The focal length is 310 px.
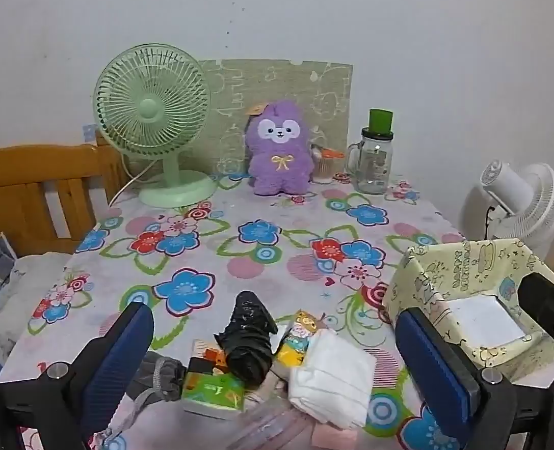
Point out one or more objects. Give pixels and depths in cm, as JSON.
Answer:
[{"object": "wooden headboard", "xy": [20, 189], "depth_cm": 68.5}, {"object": "yellow cartoon packet", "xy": [295, 336], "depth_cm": 28.7}, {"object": "green tissue pack", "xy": [213, 392], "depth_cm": 23.8}, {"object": "purple plush toy", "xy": [281, 150], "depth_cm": 64.2}, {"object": "green lid", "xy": [380, 121], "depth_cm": 61.3}, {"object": "grey sock", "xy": [160, 377], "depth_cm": 24.3}]

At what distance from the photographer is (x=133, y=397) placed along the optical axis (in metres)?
0.234

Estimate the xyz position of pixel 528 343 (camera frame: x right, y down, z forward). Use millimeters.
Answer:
(217, 103, 190)

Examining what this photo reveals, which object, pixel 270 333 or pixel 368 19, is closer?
pixel 270 333

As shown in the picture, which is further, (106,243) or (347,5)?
(347,5)

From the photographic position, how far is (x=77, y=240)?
2.599 ft

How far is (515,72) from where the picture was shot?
0.680 metres

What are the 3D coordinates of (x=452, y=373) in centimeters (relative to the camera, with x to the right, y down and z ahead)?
(5.0, 4.2, 7.1)

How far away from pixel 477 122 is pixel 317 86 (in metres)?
0.504

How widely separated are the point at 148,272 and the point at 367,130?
0.511m

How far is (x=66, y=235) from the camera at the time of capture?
0.797 metres

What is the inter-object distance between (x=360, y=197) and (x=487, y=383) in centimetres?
62.8

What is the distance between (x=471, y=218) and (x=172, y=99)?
963mm

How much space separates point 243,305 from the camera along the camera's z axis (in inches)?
11.69

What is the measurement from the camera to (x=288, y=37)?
24.84 inches

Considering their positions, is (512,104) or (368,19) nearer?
(368,19)

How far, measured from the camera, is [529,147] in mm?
807

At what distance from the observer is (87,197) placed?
74.4cm
